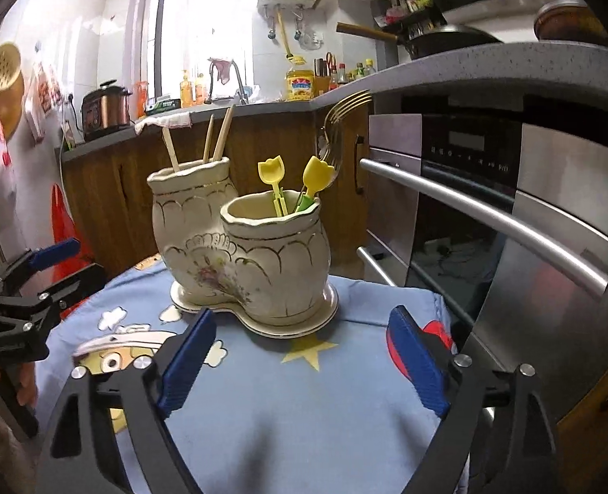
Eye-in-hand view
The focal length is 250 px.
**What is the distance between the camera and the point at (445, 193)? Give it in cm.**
26.9 centimetres

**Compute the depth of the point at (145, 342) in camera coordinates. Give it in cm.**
20.8 centimetres

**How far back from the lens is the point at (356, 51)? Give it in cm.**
103.8 centimetres

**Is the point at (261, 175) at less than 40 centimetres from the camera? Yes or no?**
yes

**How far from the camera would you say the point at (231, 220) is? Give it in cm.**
17.0 centimetres

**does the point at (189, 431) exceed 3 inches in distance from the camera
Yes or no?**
yes

